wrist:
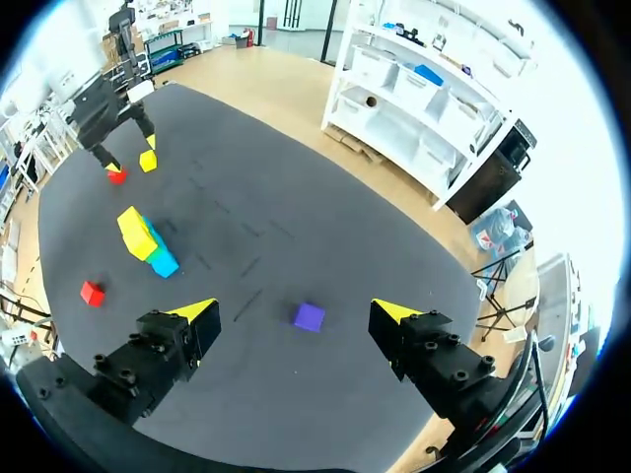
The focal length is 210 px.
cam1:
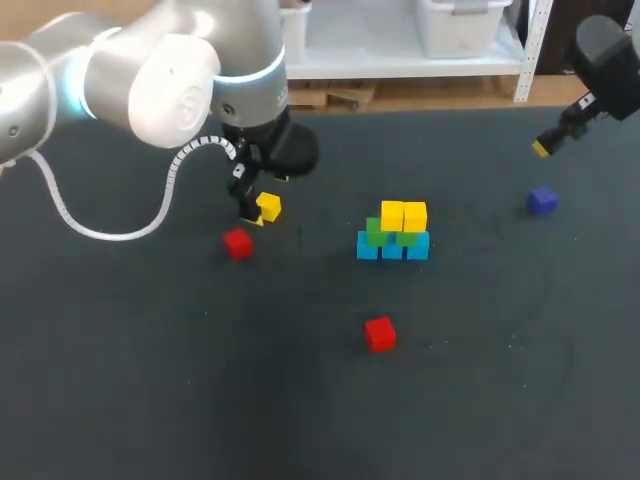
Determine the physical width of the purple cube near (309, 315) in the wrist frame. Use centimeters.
3.5
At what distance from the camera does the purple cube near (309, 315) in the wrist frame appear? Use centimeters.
23.5
